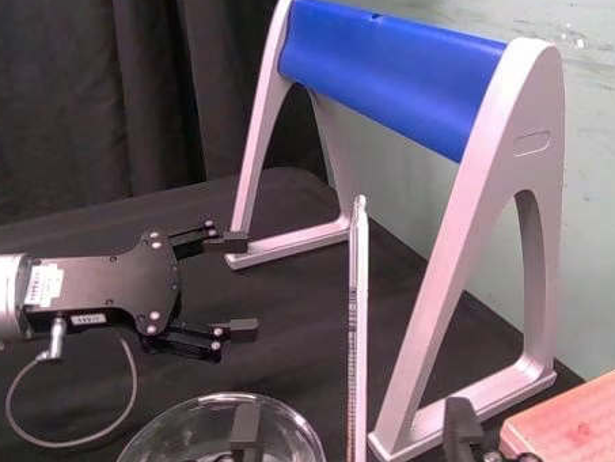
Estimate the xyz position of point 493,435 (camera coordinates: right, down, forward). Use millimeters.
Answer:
(137, 150, 386)

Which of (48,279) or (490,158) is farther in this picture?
(48,279)

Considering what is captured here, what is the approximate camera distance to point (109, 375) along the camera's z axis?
1.476 ft

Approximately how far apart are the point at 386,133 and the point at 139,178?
51.5cm

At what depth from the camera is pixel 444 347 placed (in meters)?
0.473

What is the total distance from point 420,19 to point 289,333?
2.141 feet

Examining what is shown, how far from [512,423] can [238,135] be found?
740 mm

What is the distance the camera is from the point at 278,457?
281 mm

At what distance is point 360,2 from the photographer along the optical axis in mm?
1062

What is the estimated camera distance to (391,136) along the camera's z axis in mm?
1079

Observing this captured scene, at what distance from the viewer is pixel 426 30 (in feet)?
1.093

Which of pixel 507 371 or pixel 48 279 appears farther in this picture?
pixel 507 371

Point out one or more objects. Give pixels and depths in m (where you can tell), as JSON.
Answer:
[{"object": "bench", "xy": [306, 292], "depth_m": 0.549}, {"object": "thermometer", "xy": [357, 348]}]

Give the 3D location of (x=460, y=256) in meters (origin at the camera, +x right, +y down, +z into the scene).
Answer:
(0.087, 0.014, 0.300)

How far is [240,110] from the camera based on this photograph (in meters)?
0.949

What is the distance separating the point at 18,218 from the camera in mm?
1256

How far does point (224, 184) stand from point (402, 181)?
43.9cm

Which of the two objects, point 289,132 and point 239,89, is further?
point 289,132
